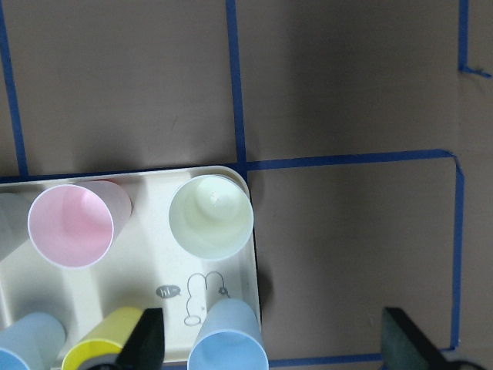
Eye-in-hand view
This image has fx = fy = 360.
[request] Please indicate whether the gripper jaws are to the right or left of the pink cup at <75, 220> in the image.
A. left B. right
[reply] B. right
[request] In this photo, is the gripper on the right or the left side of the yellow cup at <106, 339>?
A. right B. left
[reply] A. right
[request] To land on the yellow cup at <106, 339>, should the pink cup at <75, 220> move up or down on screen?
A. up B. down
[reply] B. down
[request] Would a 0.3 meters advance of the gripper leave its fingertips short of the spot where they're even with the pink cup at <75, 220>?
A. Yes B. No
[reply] B. No
